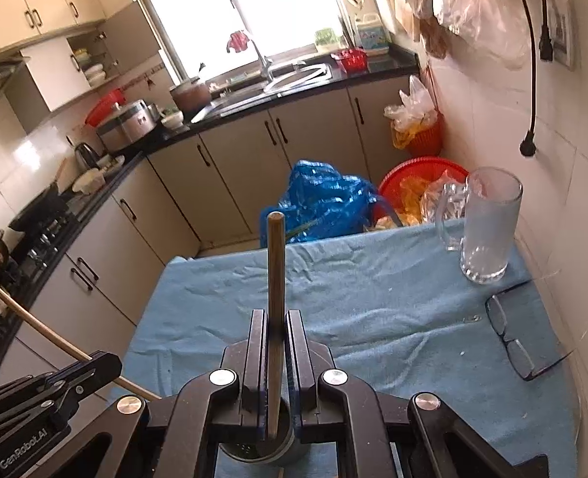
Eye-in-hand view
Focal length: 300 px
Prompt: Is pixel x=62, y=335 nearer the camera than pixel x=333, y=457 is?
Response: No

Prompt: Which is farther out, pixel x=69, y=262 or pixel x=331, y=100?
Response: Pixel x=331, y=100

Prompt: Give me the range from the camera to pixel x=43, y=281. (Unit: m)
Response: 0.763 meters

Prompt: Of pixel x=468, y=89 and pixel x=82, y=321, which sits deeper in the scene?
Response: Pixel x=82, y=321

